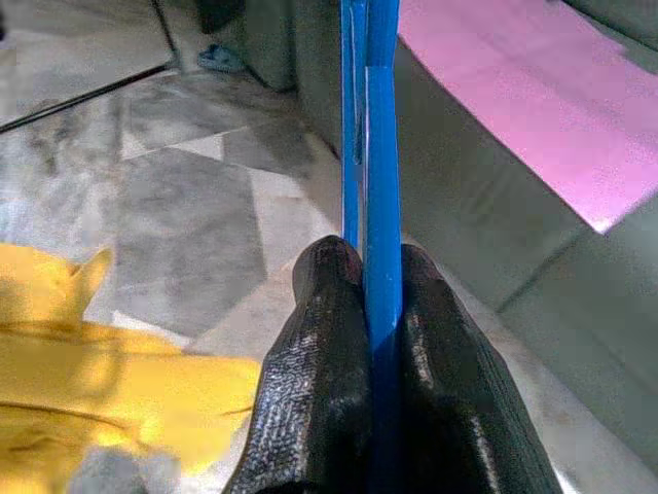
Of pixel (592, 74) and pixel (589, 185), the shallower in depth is pixel (589, 185).
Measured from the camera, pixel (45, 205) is 36.7 in away.
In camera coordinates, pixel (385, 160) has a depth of 3.1 in.
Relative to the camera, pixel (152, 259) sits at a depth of 34.5 in.
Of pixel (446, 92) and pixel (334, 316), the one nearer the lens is pixel (334, 316).
